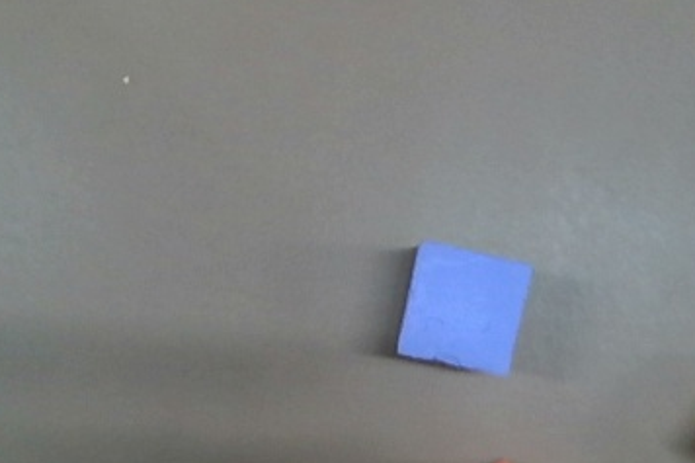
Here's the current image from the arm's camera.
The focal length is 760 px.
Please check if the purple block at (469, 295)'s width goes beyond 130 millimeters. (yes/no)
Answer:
no
